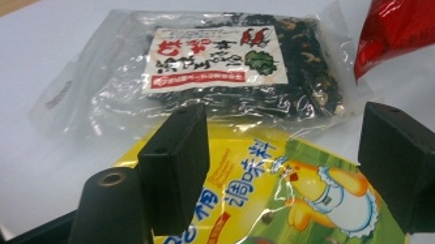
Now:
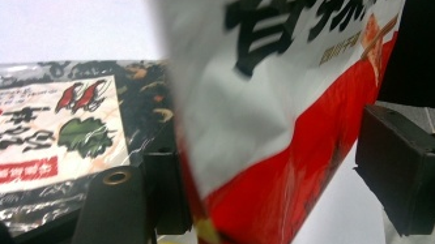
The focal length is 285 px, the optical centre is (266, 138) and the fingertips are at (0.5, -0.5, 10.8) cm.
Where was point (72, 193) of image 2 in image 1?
[254, 94]
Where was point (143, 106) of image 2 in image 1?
[294, 49]
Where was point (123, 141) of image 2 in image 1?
[283, 68]
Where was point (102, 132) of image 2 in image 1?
[270, 61]
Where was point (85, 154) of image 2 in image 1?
[261, 73]
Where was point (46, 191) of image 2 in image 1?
[240, 89]
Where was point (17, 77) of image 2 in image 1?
[212, 21]
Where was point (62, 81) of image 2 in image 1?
[239, 26]
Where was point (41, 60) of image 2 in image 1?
[225, 11]
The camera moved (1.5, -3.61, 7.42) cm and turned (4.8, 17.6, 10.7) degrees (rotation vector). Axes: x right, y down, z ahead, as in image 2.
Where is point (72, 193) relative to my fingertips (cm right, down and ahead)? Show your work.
Same point in image 1: (254, 94)
Lens distortion: small
With the camera's turn undone = (254, 94) rotated by (-4.8, -17.6, -10.7) degrees = (157, 128)
Disparity in x = 157 - 72 = 85 px
Pixels from centre = 157 - 266 = -109 px
Depth = (focal length * move right - pixels from centre * move ahead) / disparity = (285 * 1.5 - (-109) * 7.42) / 85 = (427.5 - (-808.78)) / 85 = 1236.28 / 85 = 14.5 cm
Right of the camera ≈ -10.0 cm
Down from the camera ≈ 2.8 cm
From the fingertips = (right, down, depth) - fingertips = (-10.0, 2.8, 14.5) - (0.5, -0.5, 10.8) = (-10.5, 3.3, 3.7) cm
Is that point where the fingertips would close? no
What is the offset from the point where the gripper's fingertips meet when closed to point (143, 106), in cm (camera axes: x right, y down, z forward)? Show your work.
Same point in image 1: (294, 49)
Lens distortion: small
With the camera's turn undone = (294, 49) rotated by (-4.8, -17.6, -10.7) degrees = (191, 77)
Disparity in x = 191 - 143 = 48 px
Pixels from centre = 191 - 266 = -75 px
Depth = (focal length * move right - pixels from centre * move ahead) / disparity = (285 * 1.5 - (-75) * 7.42) / 48 = (427.5 - (-556.5)) / 48 = 984 / 48 = 20.5 cm
Right of the camera = (x - centre x) * depth / focal length = (143 - 266) * 20.5 / 285 = -8.8 cm
Down from the camera = (y - centre y) * depth / focal length = (106 - 138) * 20.5 / 285 = -2.3 cm
From the fingertips = (right, down, depth) - fingertips = (-8.8, -2.3, 20.5) - (0.5, -0.5, 10.8) = (-9.3, -1.8, 9.7) cm
Is that point where the fingertips would close? no
